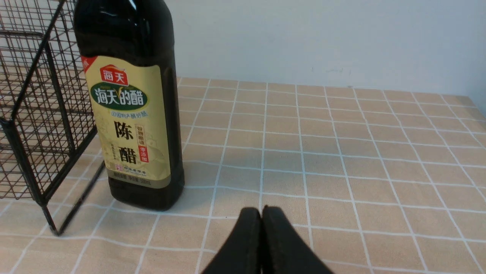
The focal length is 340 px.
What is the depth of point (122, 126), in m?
0.260
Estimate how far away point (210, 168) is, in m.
0.392
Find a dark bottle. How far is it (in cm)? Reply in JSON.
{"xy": [123, 29], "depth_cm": 21.6}
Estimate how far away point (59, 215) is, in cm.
31.0
